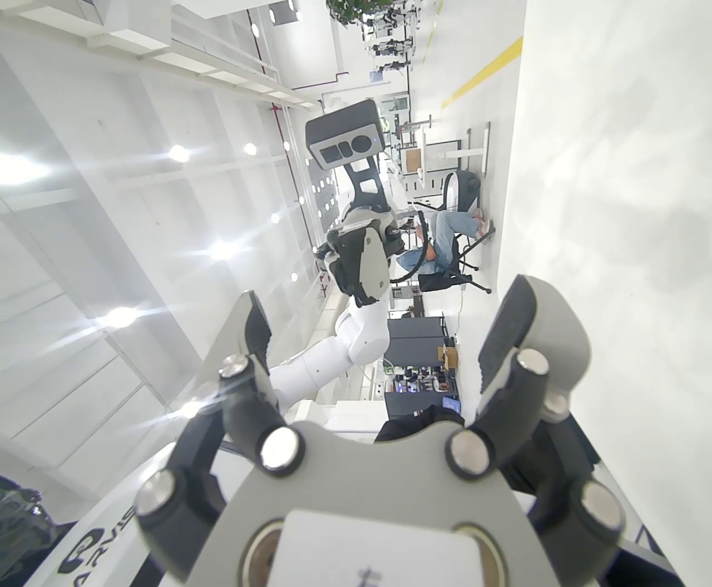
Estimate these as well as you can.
The actual distance between the spot at pixel <307, 275> and the spot at pixel <156, 180> is close to 3.69 m.
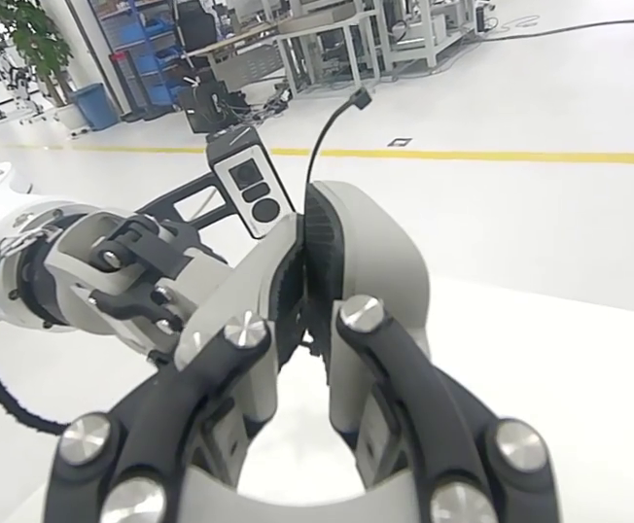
The actual distance between the spot at pixel <195, 82> and the spot at pixel <102, 96> is close to 1.66 m.
